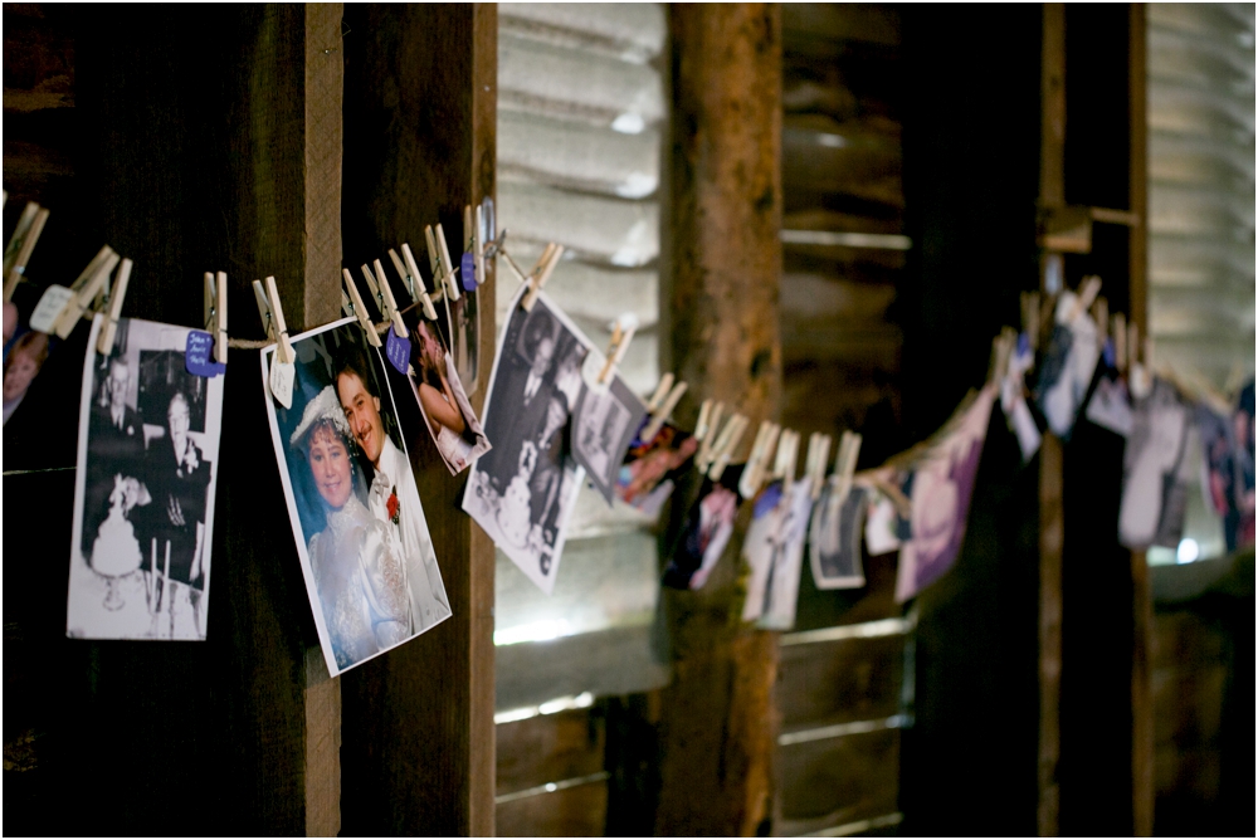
Please tell me the depth of the wooden clothespin at column 115, row 311 as seen from the camera. -> 0.868 m
Which would the camera see as farther away: the spot at column 478, row 496 or the spot at column 27, row 335? -> the spot at column 478, row 496
how far apart the spot at column 478, row 496 and the wooden clothespin at column 115, row 311 -> 0.390 m
Compute the norm of the vector from the spot at column 27, row 335 to the spot at column 174, row 713. -> 0.344 m
